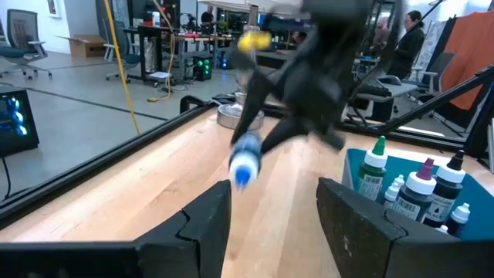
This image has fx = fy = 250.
From the camera's view, relative to the green-tipped bottle at (373, 168), the black-tipped bottle at (450, 174) is on the right.
The white cap at (460, 215) is the target; the vertical direction the green-tipped bottle at (373, 168) needs to travel in the image is down.
direction to move the blue bottle at (244, 165) to reach the white cap at (460, 215), left or right: right
